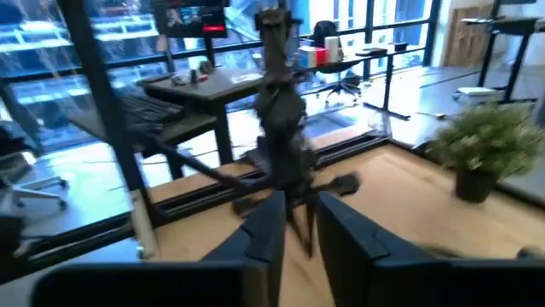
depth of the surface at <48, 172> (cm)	263.0
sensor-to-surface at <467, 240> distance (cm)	52.0
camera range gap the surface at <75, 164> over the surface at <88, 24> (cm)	233.2
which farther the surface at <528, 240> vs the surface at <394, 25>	surface at <394, 25>
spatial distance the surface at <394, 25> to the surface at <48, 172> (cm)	534.5
